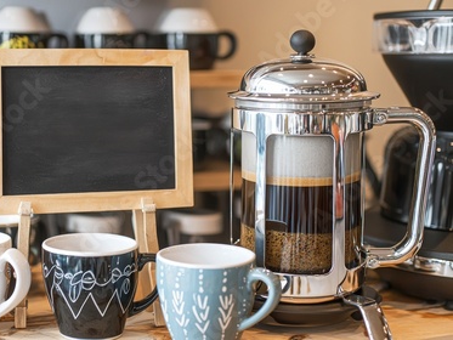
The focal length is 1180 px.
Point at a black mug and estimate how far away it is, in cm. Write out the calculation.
Location: (197, 46)
Opposite edges: (148, 41), (235, 50)
Size in the image = sqrt((235 - 148)^2 + (50 - 41)^2) = 87 px
Actual size ≈ 11.1 cm
Distance = focal length * actual size / size in the image = 1180 * 11.1 / 87 = 150.6 cm
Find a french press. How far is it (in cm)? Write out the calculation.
Location: (315, 174)
Opposite edges: (298, 30), (332, 298)
Size in the image = sqrt((332 - 298)^2 + (298 - 30)^2) = 270 px
Actual size ≈ 26.6 cm
Distance = focal length * actual size / size in the image = 1180 * 26.6 / 270 = 116.3 cm
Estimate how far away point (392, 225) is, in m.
1.32
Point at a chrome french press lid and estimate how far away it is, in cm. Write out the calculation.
Location: (303, 81)
Opposite edges: (241, 81), (378, 94)
Size in the image = sqrt((378 - 241)^2 + (94 - 81)^2) = 138 px
Actual size ≈ 13.4 cm
Distance = focal length * actual size / size in the image = 1180 * 13.4 / 138 = 114.6 cm
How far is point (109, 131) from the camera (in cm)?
121.6
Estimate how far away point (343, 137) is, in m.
1.16
